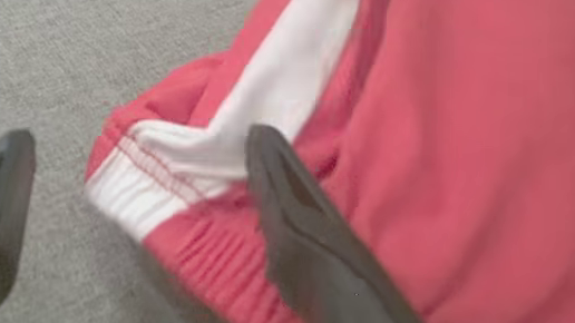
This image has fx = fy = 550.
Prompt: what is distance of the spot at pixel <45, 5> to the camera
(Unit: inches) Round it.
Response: It's 7 inches away.

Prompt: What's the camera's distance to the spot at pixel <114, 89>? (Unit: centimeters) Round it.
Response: I'd say 16 centimeters.

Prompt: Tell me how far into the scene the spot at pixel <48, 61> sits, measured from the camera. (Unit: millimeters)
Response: Roughly 164 millimeters.

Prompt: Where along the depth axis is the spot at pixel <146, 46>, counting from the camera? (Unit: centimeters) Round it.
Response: Roughly 18 centimeters.

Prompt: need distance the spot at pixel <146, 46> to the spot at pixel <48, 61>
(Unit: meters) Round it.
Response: About 0.03 meters apart.

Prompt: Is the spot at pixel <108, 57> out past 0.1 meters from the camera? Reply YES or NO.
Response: YES

